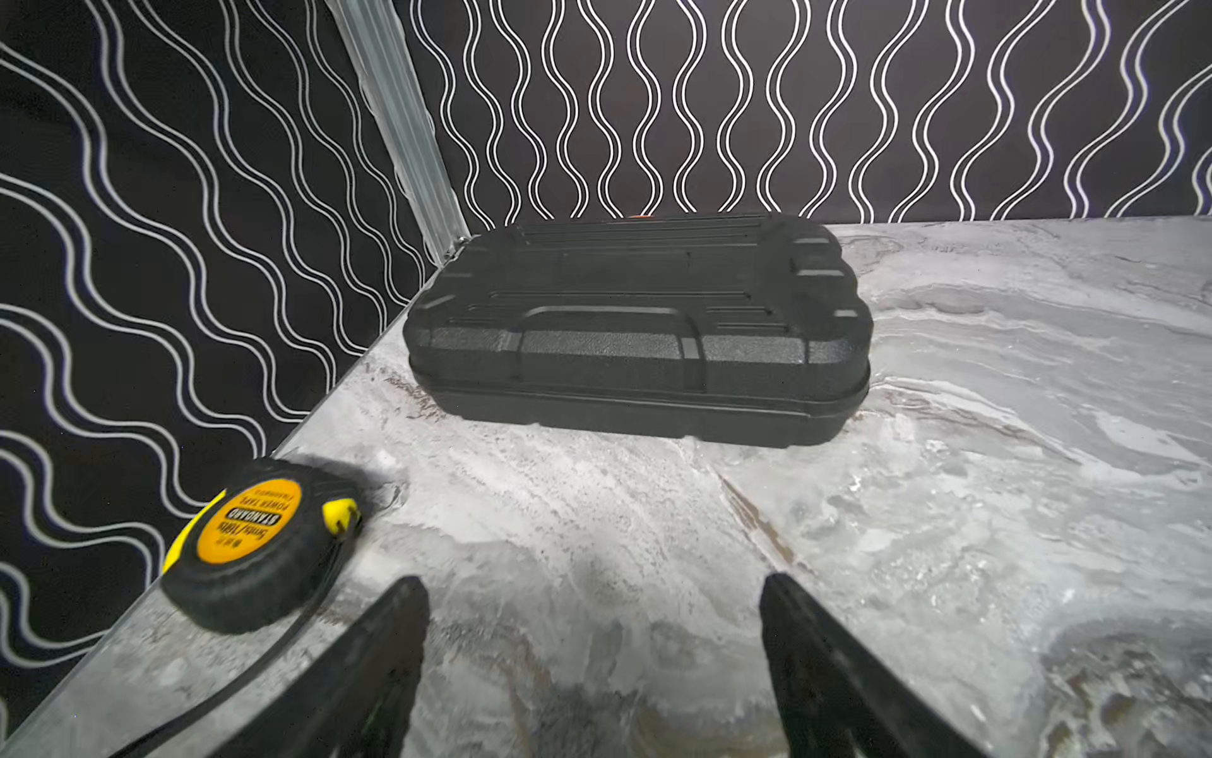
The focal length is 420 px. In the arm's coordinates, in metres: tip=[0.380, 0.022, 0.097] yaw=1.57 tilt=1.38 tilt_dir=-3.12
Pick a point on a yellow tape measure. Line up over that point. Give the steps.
Yellow tape measure: at (259, 531)
Going straight down, the gripper lands at: (625, 722)
Error right in the picture ~ -0.157 m
Error up in the picture ~ 0.060 m
Picture right, in the arm's axes = (cos(yaw), sin(yaw)) = (cos(1.57), sin(1.57)) = (0.001, 1.000)
Picture up, in the arm's axes = (-sin(yaw), cos(yaw)) = (-1.000, 0.001)
Move = error right * picture right + error up * picture up = -0.157 * (0.001, 1.000) + 0.060 * (-1.000, 0.001) = (-0.060, -0.157) m
Goal = tip + move = (0.380, 0.022) + (-0.060, -0.157) = (0.320, -0.135) m
Distance to move = sqrt((-0.060)**2 + (-0.157)**2) = 0.168 m
Lined up before moving (within 0.02 m)? 0.168 >= 0.02, so no
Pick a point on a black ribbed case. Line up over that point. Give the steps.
Black ribbed case: at (636, 335)
Going straight down, the gripper lands at: (625, 722)
Error right in the picture ~ 0.017 m
Error up in the picture ~ 0.120 m
Picture right, in the arm's axes = (cos(yaw), sin(yaw)) = (cos(1.57), sin(1.57)) = (0.001, 1.000)
Picture up, in the arm's axes = (-sin(yaw), cos(yaw)) = (-1.000, 0.001)
Move = error right * picture right + error up * picture up = 0.017 * (0.001, 1.000) + 0.120 * (-1.000, 0.001) = (-0.120, 0.017) m
Goal = tip + move = (0.380, 0.022) + (-0.120, 0.017) = (0.260, 0.039) m
Distance to move = sqrt((-0.120)**2 + 0.017**2) = 0.121 m
Lined up before moving (within 0.02 m)? 0.121 >= 0.02, so no
